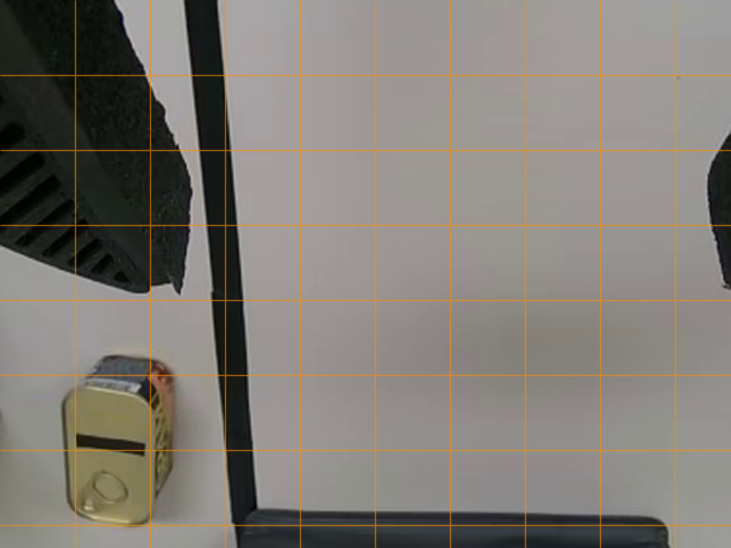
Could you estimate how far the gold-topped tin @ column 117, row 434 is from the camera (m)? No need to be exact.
~0.46m

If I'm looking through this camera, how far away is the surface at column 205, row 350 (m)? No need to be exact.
~0.49m

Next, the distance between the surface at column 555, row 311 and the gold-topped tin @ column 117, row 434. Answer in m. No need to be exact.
~0.28m

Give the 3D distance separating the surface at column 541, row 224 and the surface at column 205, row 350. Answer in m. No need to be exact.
~0.22m

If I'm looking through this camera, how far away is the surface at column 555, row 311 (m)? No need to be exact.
~0.47m

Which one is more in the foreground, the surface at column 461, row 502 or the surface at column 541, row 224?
The surface at column 541, row 224

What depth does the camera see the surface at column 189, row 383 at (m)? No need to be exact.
~0.50m

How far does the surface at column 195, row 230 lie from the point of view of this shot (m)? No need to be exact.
~0.46m

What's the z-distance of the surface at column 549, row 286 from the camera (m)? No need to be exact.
~0.46m

